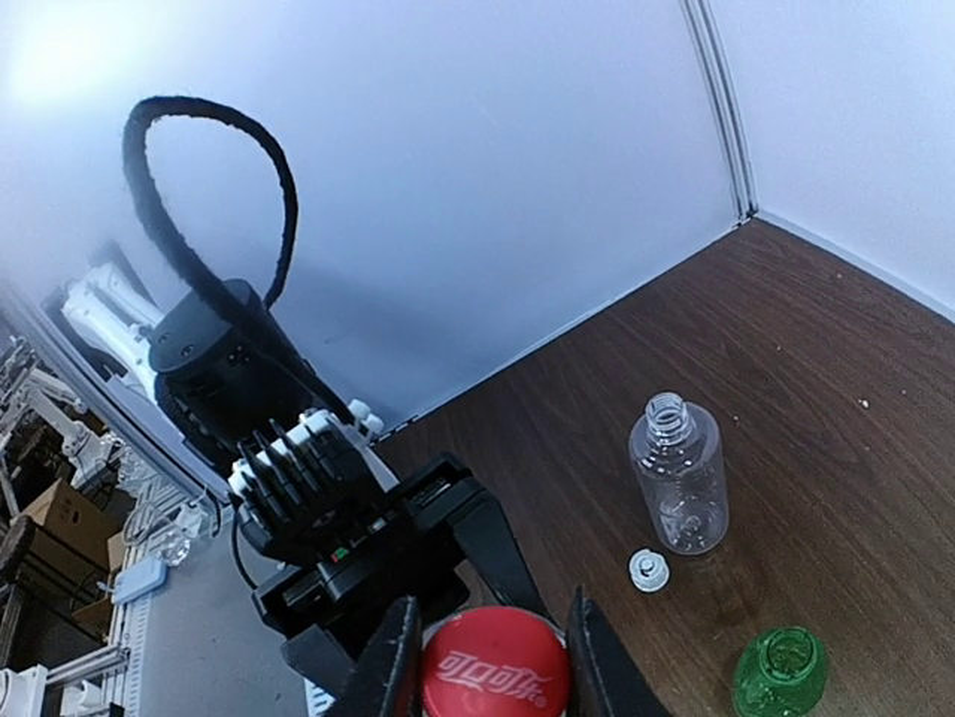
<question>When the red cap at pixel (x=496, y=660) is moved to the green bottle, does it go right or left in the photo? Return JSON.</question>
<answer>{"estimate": "right"}</answer>
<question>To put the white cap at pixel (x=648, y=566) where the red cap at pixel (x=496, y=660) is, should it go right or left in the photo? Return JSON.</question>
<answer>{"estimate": "left"}</answer>
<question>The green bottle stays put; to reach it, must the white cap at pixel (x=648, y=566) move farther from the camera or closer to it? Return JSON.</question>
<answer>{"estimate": "closer"}</answer>
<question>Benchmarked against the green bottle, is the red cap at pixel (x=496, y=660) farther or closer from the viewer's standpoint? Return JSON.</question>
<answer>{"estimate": "closer"}</answer>
